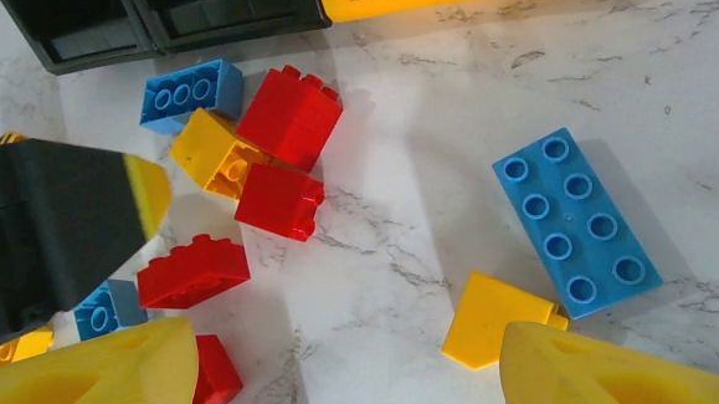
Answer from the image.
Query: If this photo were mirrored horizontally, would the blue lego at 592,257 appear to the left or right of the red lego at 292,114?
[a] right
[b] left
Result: b
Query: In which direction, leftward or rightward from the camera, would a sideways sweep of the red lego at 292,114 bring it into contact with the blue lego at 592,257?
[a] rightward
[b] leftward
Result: a
